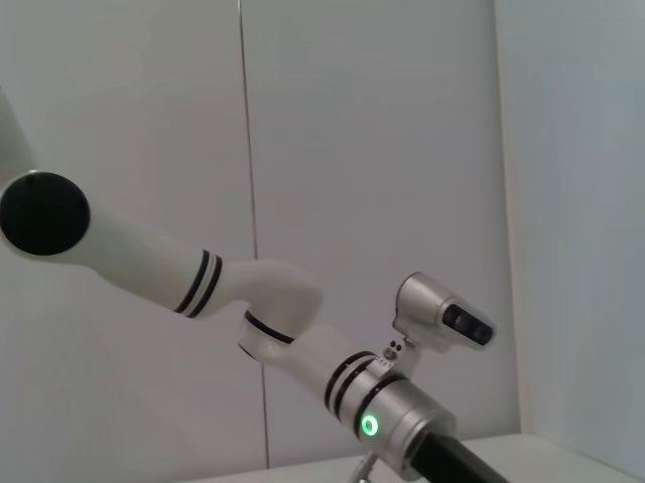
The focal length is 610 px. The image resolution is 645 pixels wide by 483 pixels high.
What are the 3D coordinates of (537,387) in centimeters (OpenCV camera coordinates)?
(28.0, 19.5, 82.5)

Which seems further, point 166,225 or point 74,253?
point 166,225

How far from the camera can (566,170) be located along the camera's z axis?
756 mm

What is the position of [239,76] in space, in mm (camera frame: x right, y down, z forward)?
(-109, -202, 741)

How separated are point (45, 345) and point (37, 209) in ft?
1.16

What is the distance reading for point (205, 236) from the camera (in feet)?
2.41

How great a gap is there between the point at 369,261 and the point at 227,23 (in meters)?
0.34

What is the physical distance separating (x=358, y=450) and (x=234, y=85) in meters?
0.48

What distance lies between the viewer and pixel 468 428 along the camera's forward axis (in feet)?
2.71

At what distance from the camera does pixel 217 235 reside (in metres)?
0.74

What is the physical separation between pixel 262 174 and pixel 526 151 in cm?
35.3

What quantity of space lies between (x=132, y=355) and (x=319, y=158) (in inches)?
12.88

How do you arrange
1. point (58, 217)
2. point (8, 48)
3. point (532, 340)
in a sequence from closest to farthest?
1. point (58, 217)
2. point (8, 48)
3. point (532, 340)

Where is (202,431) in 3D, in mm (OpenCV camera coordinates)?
(-153, 227, 739)

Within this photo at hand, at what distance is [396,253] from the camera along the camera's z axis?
795 millimetres

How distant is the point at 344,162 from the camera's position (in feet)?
2.53

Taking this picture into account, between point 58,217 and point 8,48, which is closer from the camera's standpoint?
point 58,217

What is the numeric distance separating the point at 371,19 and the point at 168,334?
46.5cm

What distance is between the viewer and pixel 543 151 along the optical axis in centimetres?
78.7

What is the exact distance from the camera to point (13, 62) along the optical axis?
0.69 meters

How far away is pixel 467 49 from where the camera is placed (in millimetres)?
815

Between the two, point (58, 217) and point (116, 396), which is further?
point (116, 396)

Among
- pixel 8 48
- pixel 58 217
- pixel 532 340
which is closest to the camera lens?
pixel 58 217
